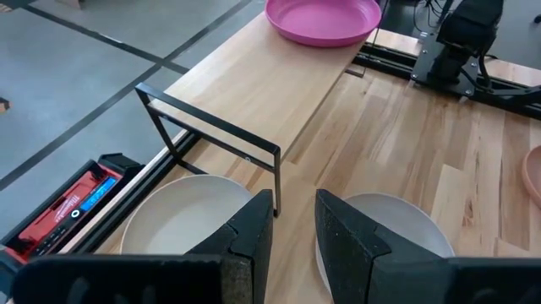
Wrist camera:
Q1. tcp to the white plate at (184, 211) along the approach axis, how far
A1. ~0.274 metres

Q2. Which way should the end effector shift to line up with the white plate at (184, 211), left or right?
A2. left

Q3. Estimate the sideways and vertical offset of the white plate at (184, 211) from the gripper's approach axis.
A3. 0.148 metres to the left and 0.175 metres down

